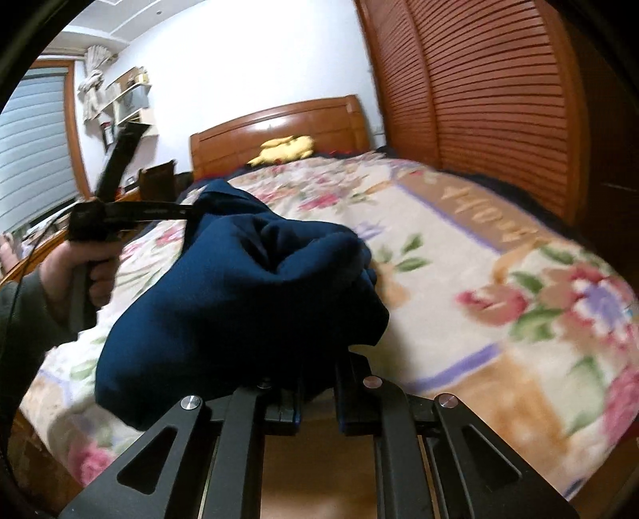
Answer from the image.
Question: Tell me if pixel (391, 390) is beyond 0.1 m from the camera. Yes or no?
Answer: No.

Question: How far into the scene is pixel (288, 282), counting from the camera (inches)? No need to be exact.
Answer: 3 in.

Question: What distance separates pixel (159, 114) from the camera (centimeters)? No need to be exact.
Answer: 177 cm.

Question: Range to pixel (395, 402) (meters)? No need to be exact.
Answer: 0.06 m.

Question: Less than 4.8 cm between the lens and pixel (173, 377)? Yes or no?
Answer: No.

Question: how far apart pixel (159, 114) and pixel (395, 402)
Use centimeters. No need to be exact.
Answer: 274 cm.

